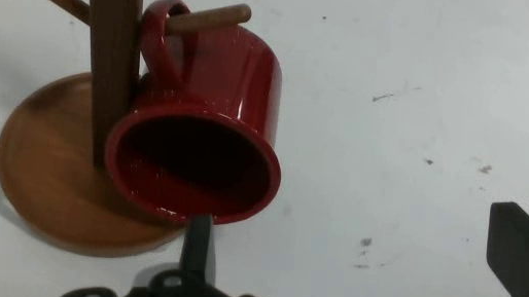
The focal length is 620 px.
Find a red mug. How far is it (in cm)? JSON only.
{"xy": [190, 152], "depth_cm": 39.6}
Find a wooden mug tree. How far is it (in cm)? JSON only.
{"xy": [56, 183], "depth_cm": 40.1}
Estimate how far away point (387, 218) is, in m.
0.459
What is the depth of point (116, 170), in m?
0.343
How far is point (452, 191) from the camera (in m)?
0.487
